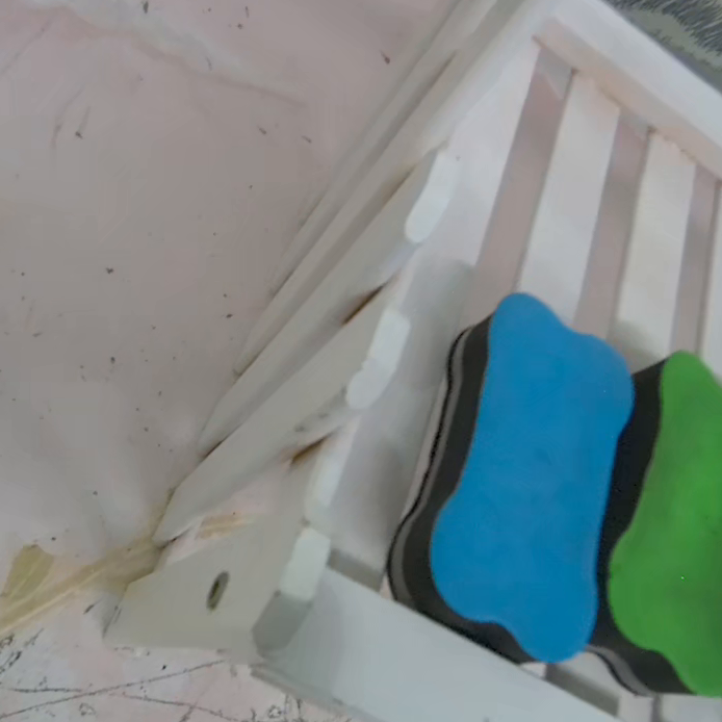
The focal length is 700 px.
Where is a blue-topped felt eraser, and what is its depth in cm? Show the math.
Location: (500, 530)
Edges: (477, 639), (570, 329)
Size in the image = √((570 - 477)² + (639 - 329)²) = 324 px
Physical size ≈ 6.9 cm
Distance = focal length · physical size / size in the image = 700 · 6.9 / 324 = 14.9 cm
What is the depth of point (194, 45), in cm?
33.1
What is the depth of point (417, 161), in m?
0.16
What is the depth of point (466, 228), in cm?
18.0
